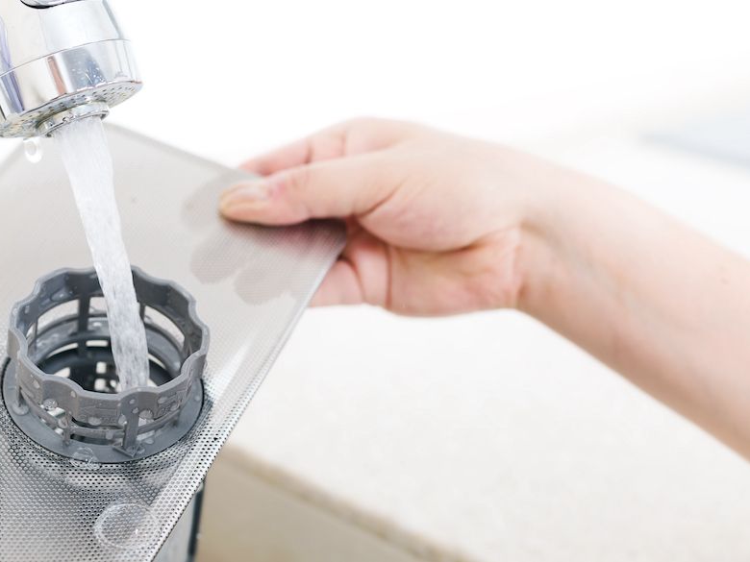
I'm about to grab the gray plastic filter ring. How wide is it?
7.9 cm
